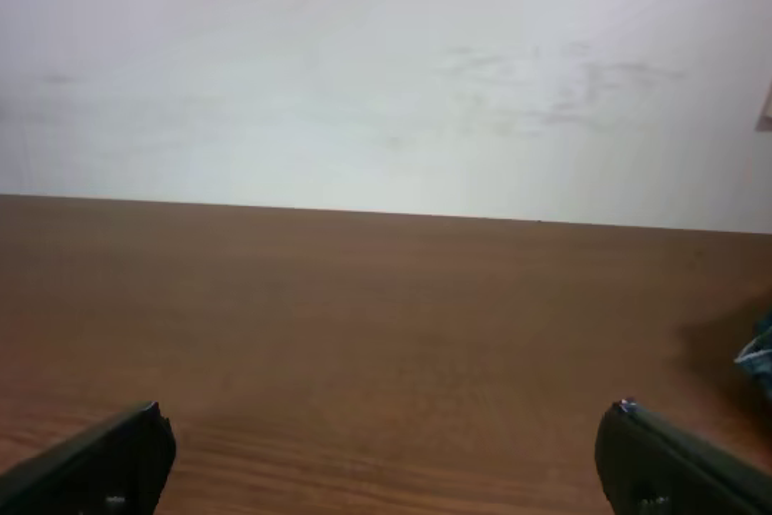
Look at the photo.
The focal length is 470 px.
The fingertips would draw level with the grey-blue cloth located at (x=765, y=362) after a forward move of 178 millimeters.
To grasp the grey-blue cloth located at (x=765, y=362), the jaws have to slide right.
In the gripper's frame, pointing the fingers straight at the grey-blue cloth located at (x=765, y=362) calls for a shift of 253 millimeters right and 120 millimeters down.
